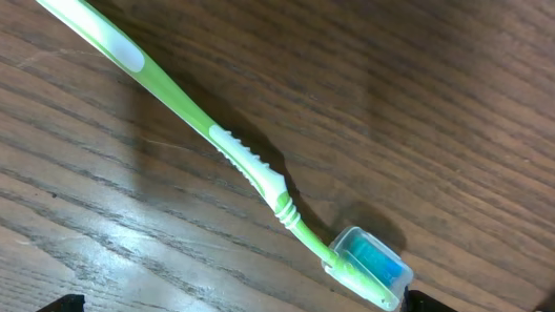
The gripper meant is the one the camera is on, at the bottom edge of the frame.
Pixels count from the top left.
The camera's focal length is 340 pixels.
If you want to line up with the green toothbrush, is it a left or a right move? left
Along the gripper frame's vertical axis, how far is the green toothbrush from where the gripper points? up: 7.5 cm
How much reach is still needed along the approach axis to get level with the green toothbrush? 5.9 cm
